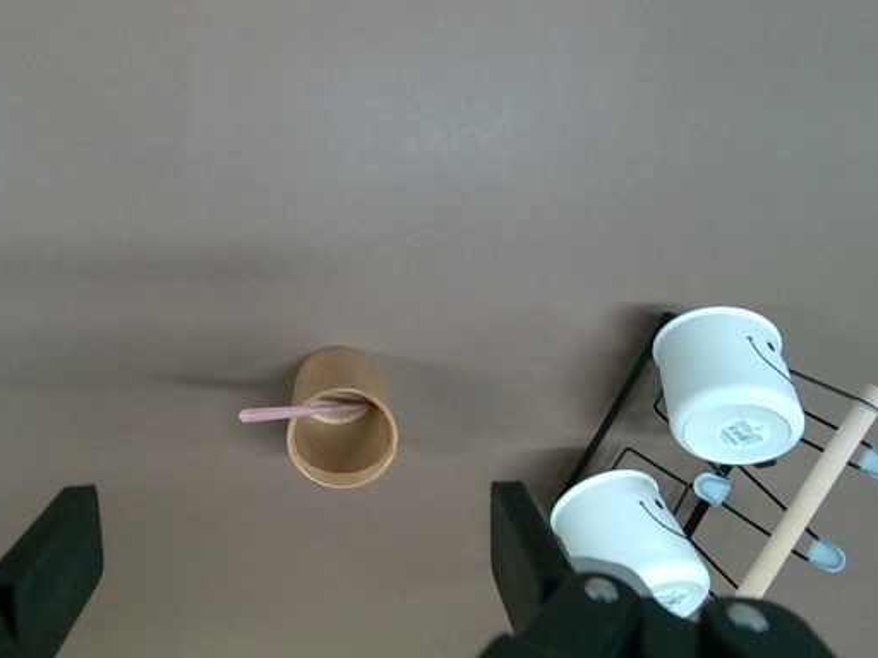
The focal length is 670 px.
To line up with the brown cup, the gripper must shift right.
The pink chopstick is located 36.9 cm from the end effector's fingertips.
